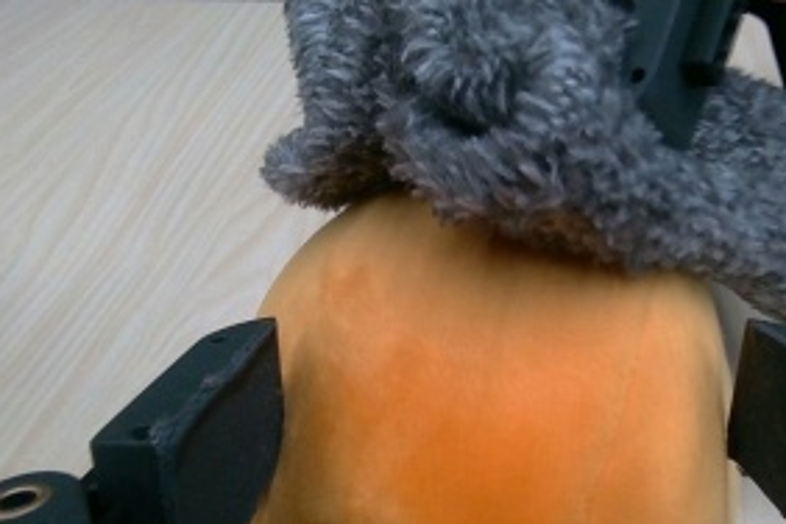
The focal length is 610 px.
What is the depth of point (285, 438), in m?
0.093
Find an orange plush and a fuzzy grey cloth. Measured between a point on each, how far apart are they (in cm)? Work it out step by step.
Orange plush: at (491, 511), depth ≈ 7.9 cm
Fuzzy grey cloth: at (469, 96), depth ≈ 9.3 cm
Gap in the image plane ≈ 5.9 cm
Depth gap = 9.3 - 7.9 = 1.4 cm
Total distance = √(gap in the image plane² + depth gap²) = √(5.9² + 1.4²) = 6.1 cm
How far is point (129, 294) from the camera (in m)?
0.259
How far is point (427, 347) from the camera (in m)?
0.107
